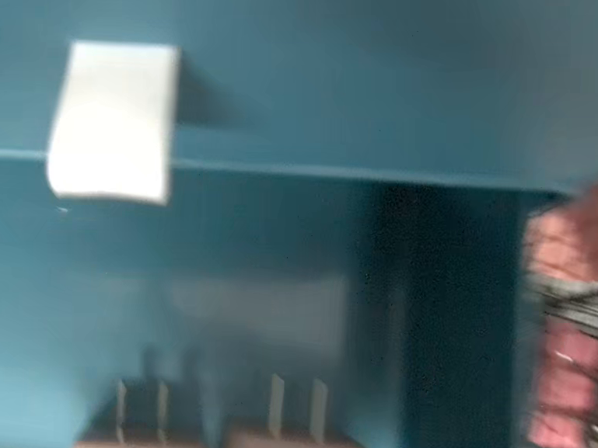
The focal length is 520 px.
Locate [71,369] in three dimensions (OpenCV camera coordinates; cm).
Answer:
(-7.5, 4.4, 15.9)

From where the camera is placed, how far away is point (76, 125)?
0.208ft

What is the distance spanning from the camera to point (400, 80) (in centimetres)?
8.5

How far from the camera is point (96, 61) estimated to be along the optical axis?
69 millimetres

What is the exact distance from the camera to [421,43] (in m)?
0.076

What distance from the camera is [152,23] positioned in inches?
2.70

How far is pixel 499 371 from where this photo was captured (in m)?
0.141

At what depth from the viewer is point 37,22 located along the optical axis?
0.218ft

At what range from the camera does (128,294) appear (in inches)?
6.58

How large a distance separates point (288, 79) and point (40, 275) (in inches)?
4.69

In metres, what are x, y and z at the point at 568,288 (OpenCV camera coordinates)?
(0.119, 0.031, 0.284)

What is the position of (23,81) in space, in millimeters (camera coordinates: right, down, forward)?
(-43, -21, 77)

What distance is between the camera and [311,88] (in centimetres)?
8.7
